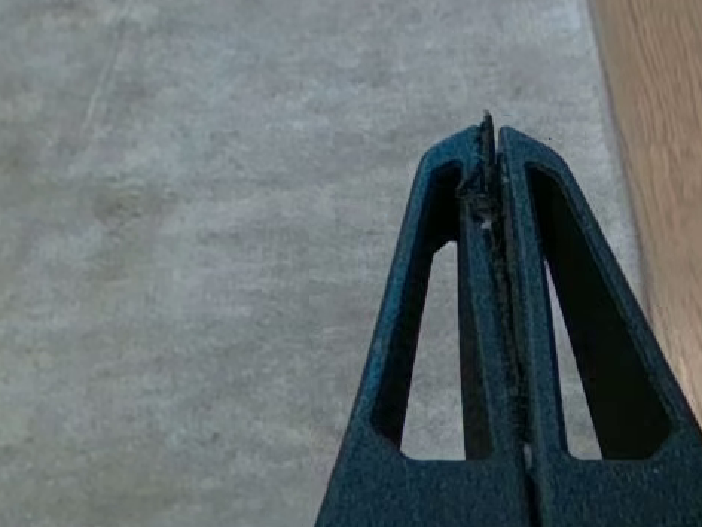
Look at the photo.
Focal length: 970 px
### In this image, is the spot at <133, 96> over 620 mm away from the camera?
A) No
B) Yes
B)

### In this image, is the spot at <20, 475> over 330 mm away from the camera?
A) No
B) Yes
B)

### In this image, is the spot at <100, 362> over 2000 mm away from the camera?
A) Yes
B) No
B)

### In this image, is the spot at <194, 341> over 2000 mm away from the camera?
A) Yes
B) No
B)

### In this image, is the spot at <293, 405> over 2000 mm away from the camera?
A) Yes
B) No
B)

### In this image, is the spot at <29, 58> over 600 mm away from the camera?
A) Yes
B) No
A)

